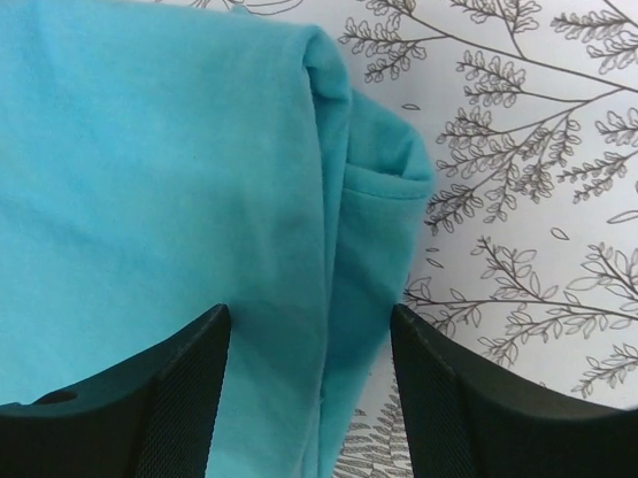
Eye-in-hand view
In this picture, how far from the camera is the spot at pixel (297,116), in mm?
The spot at pixel (297,116) sits about 111 millimetres away.

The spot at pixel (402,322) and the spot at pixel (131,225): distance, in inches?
Around 4 inches.

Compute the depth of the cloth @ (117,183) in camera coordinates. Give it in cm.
I'd say 14 centimetres.

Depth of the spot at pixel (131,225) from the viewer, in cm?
Roughly 14 centimetres.

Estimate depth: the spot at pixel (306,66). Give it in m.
Depth: 0.11 metres.

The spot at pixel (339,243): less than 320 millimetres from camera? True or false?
true

